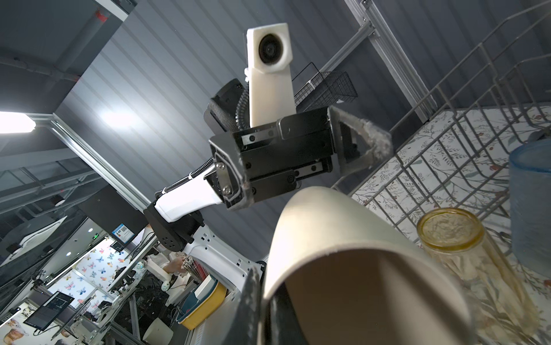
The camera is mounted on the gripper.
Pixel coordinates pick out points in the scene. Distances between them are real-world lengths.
The straight-line distance between the spot at pixel column 104, row 17 and the spot at pixel column 133, row 141 is 205.2 cm.
The spot at pixel column 214, row 103 appears at a camera distance of 24.9 cm.
Measured from the camera, the closer of the spot at pixel column 197, row 125 and the spot at pixel column 104, row 17 is the spot at pixel column 197, row 125.
From the lens, the spot at pixel column 434, row 79 is about 64.9 cm away.
The z-distance from the camera to the spot at pixel column 133, row 141 is 70.5 cm.
The spot at pixel column 64, row 107 sits 66.8 cm from the camera.
The range from the camera to the spot at pixel column 236, row 43 is 66.0 cm.
A string stretched from the spot at pixel column 214, row 103 to the spot at pixel column 434, row 79 would measure 77.6 cm.
